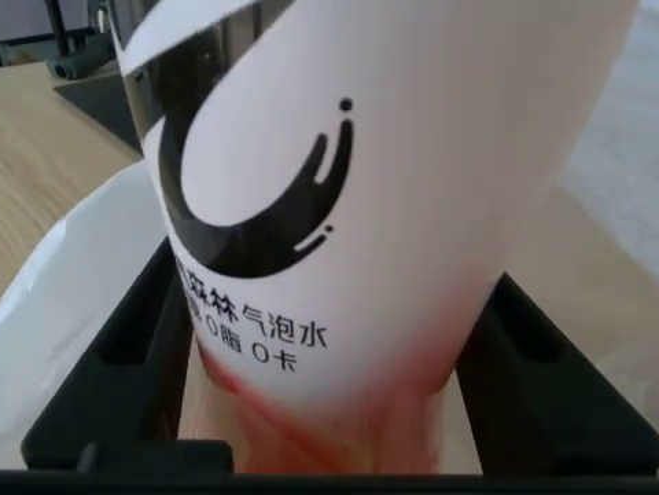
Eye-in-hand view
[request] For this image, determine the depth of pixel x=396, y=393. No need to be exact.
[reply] 8 centimetres
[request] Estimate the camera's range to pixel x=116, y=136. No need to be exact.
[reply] 39 centimetres
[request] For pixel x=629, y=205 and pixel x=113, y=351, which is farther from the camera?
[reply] pixel x=629, y=205
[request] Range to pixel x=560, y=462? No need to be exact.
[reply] 7 centimetres
